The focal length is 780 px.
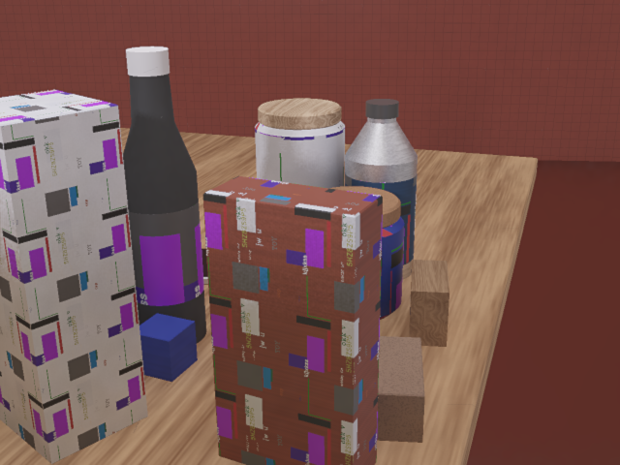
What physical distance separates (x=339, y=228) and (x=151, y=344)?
0.233m

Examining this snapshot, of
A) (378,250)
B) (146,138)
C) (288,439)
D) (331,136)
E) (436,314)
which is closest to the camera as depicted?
(378,250)

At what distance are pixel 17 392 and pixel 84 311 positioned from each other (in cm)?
7.4

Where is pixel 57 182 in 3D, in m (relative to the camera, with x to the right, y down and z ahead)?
(-0.143, -0.028, 0.445)

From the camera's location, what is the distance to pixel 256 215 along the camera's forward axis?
422 millimetres

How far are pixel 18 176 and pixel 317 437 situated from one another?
22.2cm

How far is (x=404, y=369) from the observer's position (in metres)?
0.523

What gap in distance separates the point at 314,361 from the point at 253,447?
81mm

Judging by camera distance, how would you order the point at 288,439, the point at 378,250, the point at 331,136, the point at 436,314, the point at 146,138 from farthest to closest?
1. the point at 331,136
2. the point at 436,314
3. the point at 146,138
4. the point at 288,439
5. the point at 378,250

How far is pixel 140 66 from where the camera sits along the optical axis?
0.558 metres

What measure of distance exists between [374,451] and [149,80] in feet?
0.981

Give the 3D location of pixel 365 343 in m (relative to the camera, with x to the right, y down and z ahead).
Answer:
(0.031, 0.062, 0.436)

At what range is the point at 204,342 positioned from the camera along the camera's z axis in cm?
63.5

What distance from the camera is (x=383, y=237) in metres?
0.635

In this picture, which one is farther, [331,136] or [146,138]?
[331,136]

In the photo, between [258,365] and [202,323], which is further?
[202,323]

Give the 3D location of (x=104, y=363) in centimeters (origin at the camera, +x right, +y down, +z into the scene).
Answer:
(-13.1, 8.3, 49.8)

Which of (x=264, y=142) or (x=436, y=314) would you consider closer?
(x=436, y=314)

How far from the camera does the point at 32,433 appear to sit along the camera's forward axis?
497mm

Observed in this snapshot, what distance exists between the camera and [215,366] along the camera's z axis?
47.0cm

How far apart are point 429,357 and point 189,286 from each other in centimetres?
19.5

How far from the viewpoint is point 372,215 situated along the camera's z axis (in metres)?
0.416

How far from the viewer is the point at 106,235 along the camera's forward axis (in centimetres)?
47.6
